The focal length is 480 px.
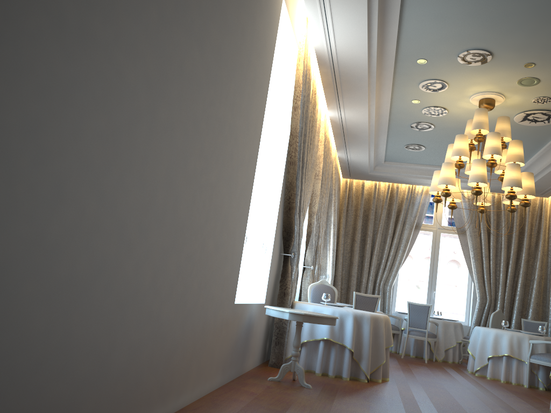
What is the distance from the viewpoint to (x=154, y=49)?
8.37 feet

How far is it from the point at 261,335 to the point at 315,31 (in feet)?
12.4

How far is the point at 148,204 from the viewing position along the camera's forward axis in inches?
105

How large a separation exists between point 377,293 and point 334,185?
3036 mm

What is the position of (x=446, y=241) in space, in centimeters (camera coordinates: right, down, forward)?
(656, 133, 1833)

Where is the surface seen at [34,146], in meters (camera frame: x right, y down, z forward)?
(-0.89, -0.22, 1.76)

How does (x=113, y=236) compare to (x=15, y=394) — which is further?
(x=113, y=236)

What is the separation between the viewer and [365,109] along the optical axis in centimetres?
788

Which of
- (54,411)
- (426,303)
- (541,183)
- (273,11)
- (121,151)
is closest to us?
(54,411)

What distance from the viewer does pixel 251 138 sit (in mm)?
4546

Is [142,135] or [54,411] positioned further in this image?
[142,135]

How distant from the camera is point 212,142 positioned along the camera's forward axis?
3.54 metres

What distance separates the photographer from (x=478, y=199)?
24.9 feet

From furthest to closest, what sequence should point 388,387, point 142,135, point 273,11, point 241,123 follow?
point 388,387
point 273,11
point 241,123
point 142,135

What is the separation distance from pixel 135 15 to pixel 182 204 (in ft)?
4.01

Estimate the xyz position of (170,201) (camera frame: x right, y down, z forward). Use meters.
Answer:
(-0.65, -0.03, 2.95)

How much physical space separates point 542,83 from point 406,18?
247 cm

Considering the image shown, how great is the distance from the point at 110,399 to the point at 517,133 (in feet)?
27.3

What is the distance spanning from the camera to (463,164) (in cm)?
695

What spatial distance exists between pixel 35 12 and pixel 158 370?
220 centimetres

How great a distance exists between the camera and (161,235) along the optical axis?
113 inches

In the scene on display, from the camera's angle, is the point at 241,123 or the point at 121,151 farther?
the point at 241,123

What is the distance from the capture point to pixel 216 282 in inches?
157
